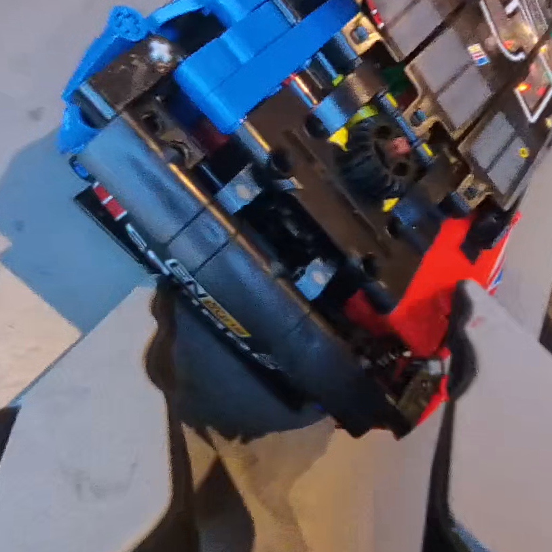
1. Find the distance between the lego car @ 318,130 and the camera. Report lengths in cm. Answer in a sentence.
That's 13.3 centimeters.
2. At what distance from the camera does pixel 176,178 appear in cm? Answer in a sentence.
It's 11.6 centimeters away.
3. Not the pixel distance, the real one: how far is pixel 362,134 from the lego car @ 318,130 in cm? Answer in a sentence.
They're about 1.1 centimeters apart.
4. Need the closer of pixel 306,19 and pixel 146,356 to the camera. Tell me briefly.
Pixel 146,356, by the look of it.
